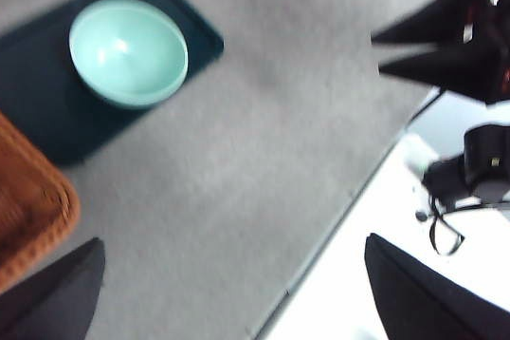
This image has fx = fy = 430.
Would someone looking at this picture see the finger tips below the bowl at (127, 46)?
yes
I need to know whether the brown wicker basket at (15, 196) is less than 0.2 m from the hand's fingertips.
no
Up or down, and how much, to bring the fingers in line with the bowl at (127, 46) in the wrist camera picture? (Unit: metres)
up by 0.001
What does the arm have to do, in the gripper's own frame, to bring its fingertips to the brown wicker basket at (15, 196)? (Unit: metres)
left by 0.206 / down by 0.115 / forward by 0.254
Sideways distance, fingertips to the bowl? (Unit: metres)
left by 0.130
